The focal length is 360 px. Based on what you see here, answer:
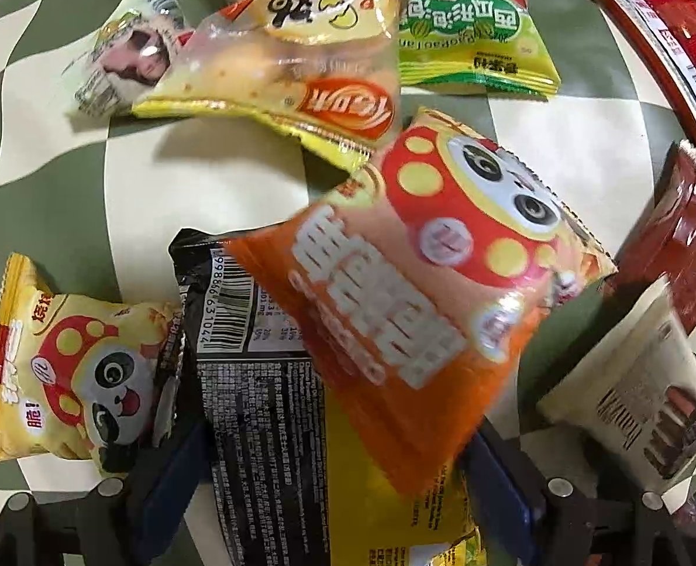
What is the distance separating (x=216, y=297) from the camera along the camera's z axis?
4.60 inches

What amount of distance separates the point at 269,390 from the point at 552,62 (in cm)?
18.2

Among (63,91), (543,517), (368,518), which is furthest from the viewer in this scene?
(63,91)

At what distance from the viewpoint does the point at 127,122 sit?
139mm

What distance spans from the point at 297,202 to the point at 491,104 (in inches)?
3.86

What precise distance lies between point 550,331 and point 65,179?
24.5 cm

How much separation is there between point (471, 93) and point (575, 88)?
0.060 m

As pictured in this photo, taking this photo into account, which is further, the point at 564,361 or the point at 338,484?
the point at 564,361

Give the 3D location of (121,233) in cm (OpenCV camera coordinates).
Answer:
(-10.1, -2.5, 13.8)

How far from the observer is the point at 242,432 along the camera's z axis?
11.0 cm

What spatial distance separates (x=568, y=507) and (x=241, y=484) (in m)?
0.106

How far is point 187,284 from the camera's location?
0.391 ft

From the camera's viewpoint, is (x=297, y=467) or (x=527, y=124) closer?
(x=297, y=467)

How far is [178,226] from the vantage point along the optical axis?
14.1cm

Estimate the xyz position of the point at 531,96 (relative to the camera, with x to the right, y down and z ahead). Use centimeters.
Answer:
(8.7, -9.0, 13.7)

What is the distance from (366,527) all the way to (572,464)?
112 mm

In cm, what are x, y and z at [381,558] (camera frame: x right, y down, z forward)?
(1.4, 10.3, 10.7)

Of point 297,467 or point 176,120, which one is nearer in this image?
point 297,467

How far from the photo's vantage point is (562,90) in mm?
135

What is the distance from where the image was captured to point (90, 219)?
138 mm

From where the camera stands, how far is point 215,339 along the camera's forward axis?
0.112 m

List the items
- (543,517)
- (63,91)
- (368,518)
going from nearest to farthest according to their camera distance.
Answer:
(543,517)
(368,518)
(63,91)

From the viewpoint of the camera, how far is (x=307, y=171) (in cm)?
14.3
